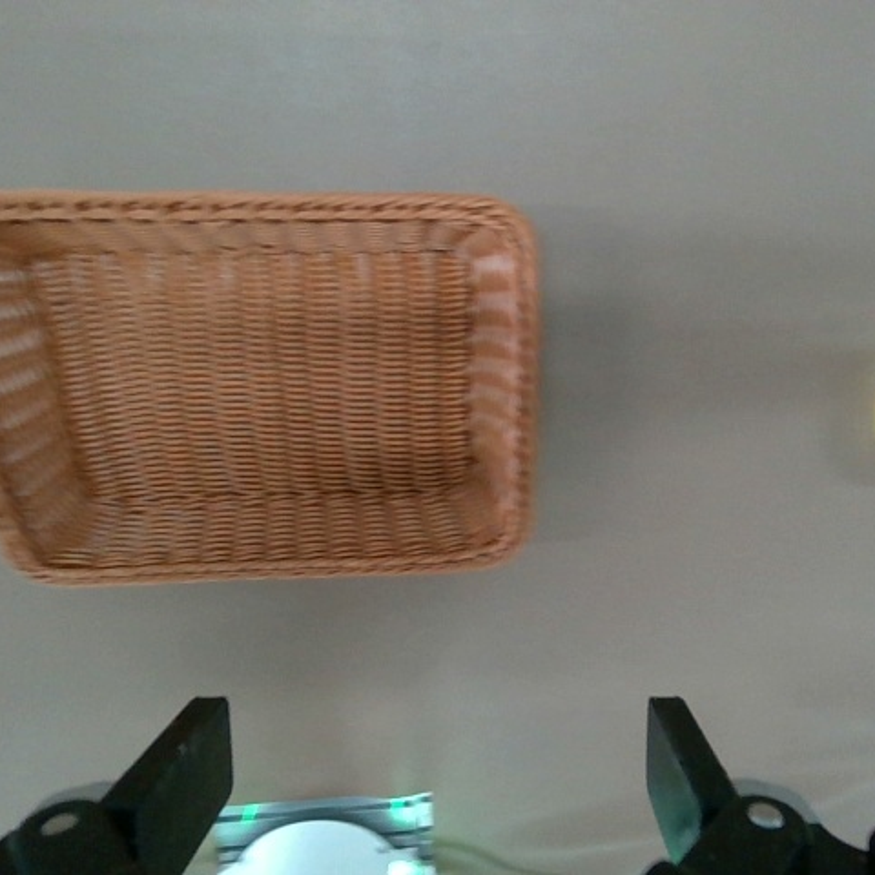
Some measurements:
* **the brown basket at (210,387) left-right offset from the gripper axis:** left by 17.7 centimetres
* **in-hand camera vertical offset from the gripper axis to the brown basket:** up by 7.4 centimetres
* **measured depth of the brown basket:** 47.8 centimetres
